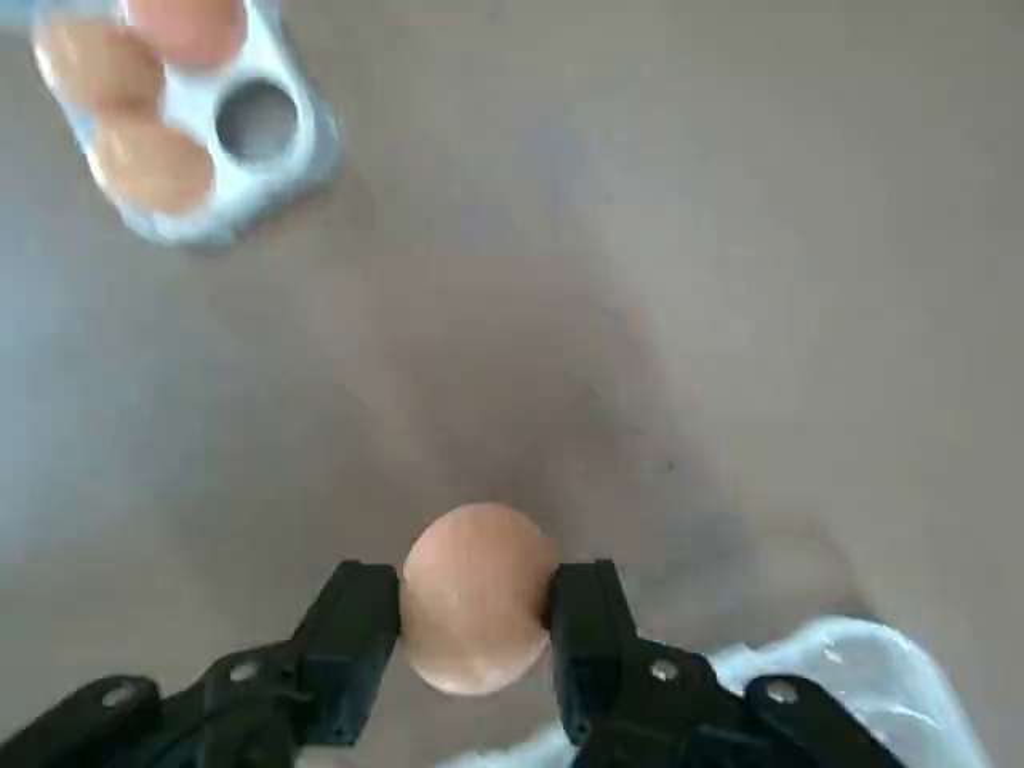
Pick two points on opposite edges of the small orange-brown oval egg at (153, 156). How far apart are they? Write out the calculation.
Physical span ≈ 4.0 cm
Edges: (132, 206), (167, 125)
Span in the image = √((167 - 132)² + (206 - 125)²) = 88 px
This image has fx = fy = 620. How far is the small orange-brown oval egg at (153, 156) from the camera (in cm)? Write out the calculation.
Depth = focal length × physical span / span in the image = 620 × 4.0 / 88 = 28.2 cm
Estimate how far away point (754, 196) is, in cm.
27.7
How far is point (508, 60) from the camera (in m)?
0.28
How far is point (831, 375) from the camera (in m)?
0.29
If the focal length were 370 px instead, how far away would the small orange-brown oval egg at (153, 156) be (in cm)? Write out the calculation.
Depth = focal length × physical span / span in the image = 370 × 4.0 / 88 = 16.8 cm
